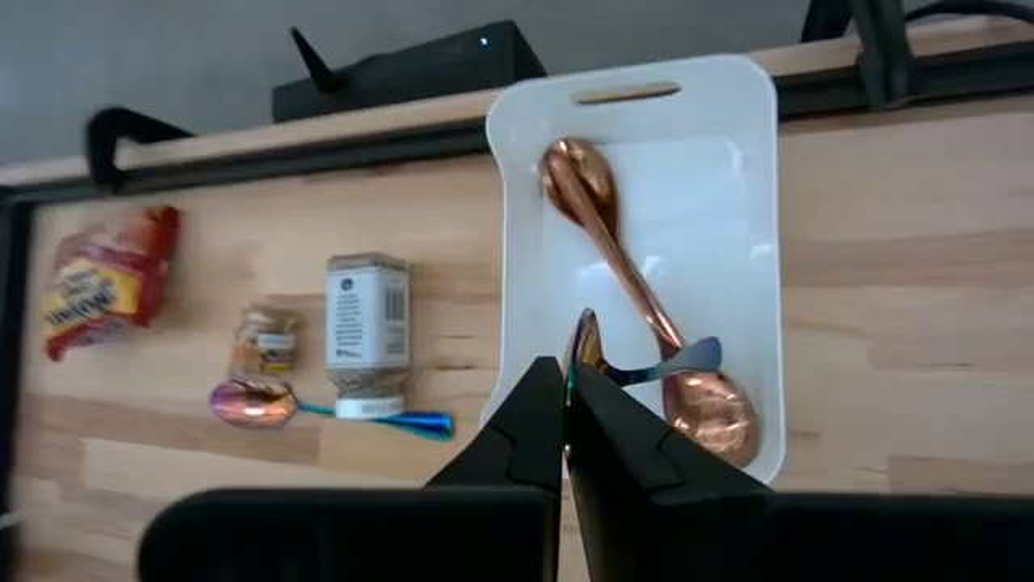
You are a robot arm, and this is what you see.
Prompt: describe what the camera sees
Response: A black gripper holds a shiny multicoloured utensil over a white tray with copper-coloured spoons in it, with two jars, another spoon and a red and yellow packet to the left on a wooden table.

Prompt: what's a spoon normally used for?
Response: eating, stirring or serving food

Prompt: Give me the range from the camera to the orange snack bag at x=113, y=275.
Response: roughly 0.420 metres

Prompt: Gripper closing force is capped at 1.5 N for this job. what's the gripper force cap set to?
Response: The gripper force cap is 1.5 N.

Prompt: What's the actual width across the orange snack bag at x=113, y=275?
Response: roughly 0.115 metres

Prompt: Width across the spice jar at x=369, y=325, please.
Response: roughly 0.056 metres

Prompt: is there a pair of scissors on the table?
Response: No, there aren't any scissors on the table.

